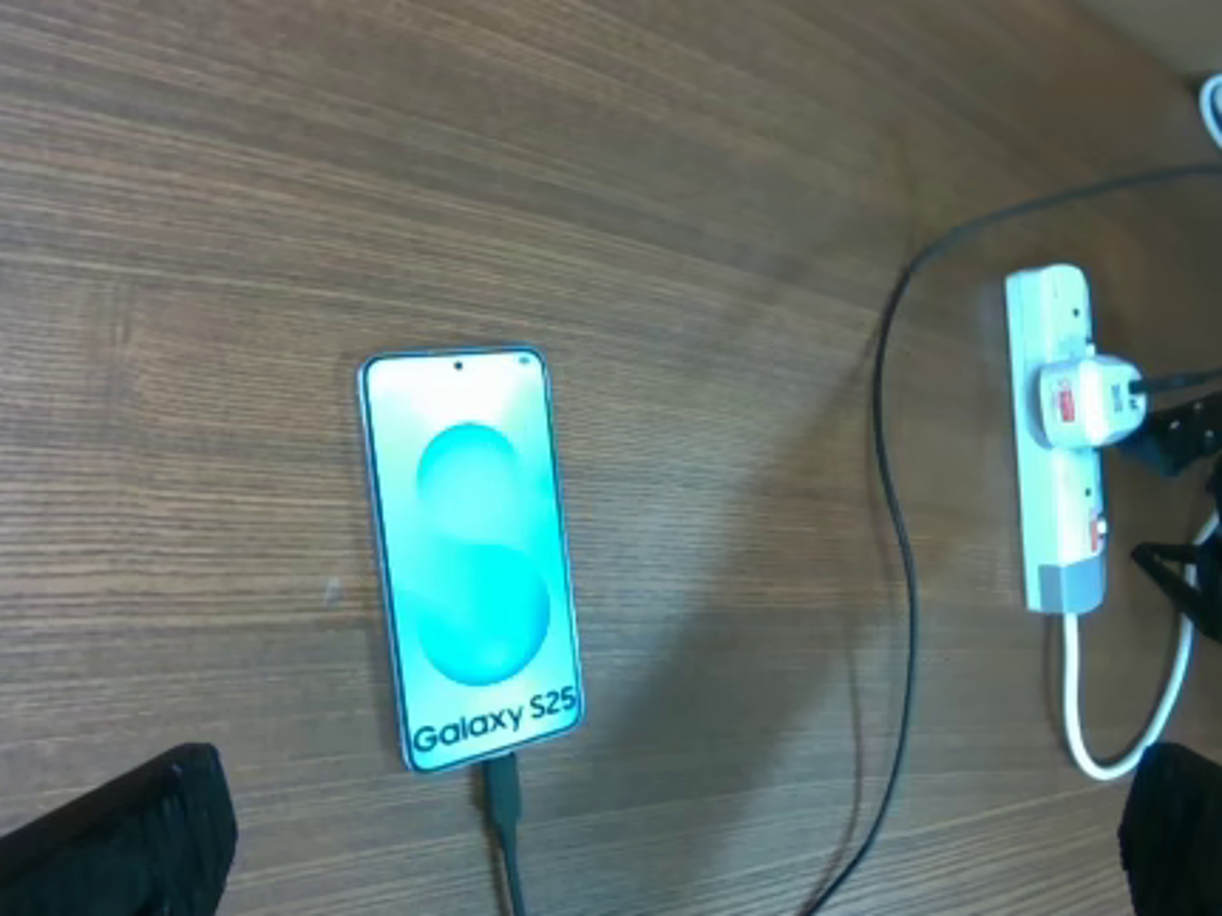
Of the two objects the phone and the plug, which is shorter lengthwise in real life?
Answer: the plug
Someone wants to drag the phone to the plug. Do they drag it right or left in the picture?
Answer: right
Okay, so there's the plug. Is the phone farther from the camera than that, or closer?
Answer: closer
